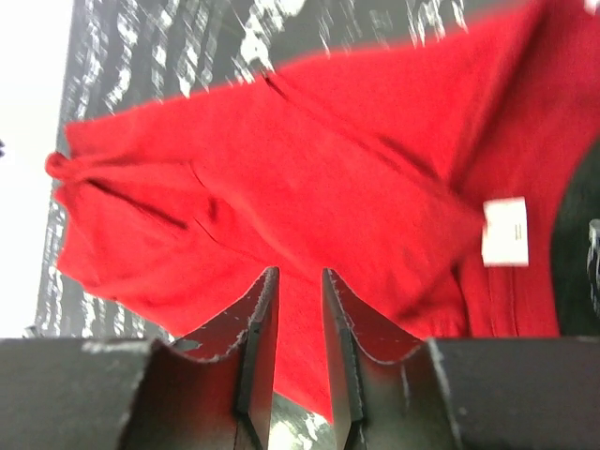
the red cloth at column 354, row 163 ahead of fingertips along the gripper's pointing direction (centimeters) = 9.2
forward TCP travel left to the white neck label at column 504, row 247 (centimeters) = 2.1
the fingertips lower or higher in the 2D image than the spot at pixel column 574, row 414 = higher
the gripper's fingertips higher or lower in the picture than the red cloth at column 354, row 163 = lower
